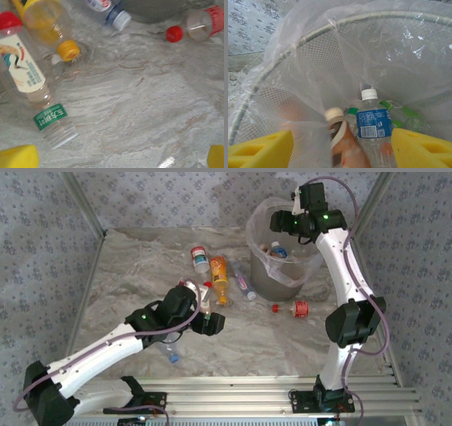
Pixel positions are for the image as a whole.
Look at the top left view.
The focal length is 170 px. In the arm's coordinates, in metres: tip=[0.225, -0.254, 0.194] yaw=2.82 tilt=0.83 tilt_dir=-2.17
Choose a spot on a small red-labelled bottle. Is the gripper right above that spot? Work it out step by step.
Small red-labelled bottle: pixel (203, 22)
Spot straight below the gripper: (87, 152)
Offset right in the image ≈ 0.202 m
Offset up in the image ≈ 0.239 m
Image right, in the arm's axes = (cos(yaw), sin(yaw)) = (cos(2.82), sin(2.82)) = (-0.949, 0.316)
Image up, in the arm's axes = (-sin(yaw), cos(yaw)) = (-0.316, -0.949)
Move = offset right × image right + offset up × image up = 0.202 × (-0.949, 0.316) + 0.239 × (-0.316, -0.949) = (-0.267, -0.163) m
Target = tip + move = (0.225, -0.254) + (-0.267, -0.163) = (-0.042, -0.417) m
Distance to move = √((-0.267)² + (-0.163)²) = 0.313 m
Lined up (within 0.02 m)? 0.313 ≥ 0.02, so no
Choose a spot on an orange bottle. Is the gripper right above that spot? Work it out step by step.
Orange bottle: pixel (40, 12)
Spot straight below the gripper: (87, 152)
Offset right in the image ≈ -0.086 m
Offset up in the image ≈ 0.186 m
Image right, in the arm's axes = (cos(yaw), sin(yaw)) = (cos(2.82), sin(2.82)) = (-0.949, 0.316)
Image up, in the arm's axes = (-sin(yaw), cos(yaw)) = (-0.316, -0.949)
Move = offset right × image right + offset up × image up = -0.086 × (-0.949, 0.316) + 0.186 × (-0.316, -0.949) = (0.023, -0.204) m
Target = tip + move = (0.225, -0.254) + (0.023, -0.204) = (0.248, -0.458) m
Distance to move = √(0.023² + (-0.204)²) = 0.205 m
Lined up (within 0.02 m)? 0.205 ≥ 0.02, so no
